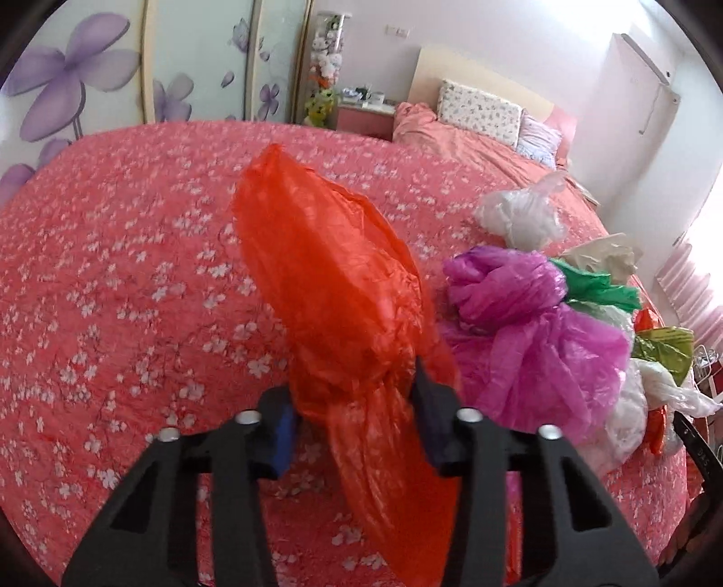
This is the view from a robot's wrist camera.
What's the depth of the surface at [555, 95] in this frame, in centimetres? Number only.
146.7
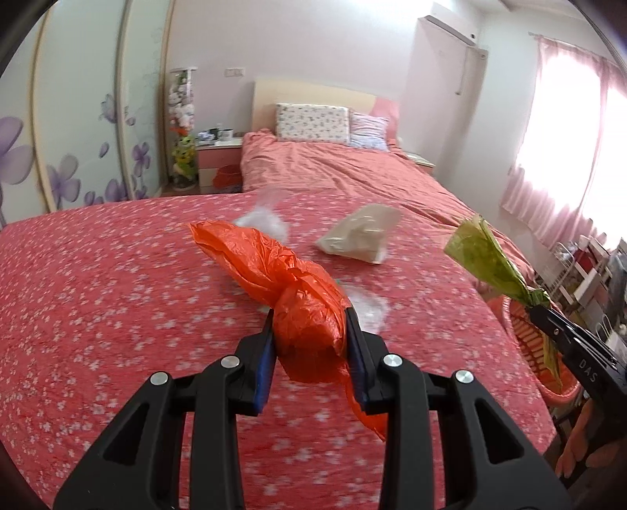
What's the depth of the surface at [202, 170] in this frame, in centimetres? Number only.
186.1
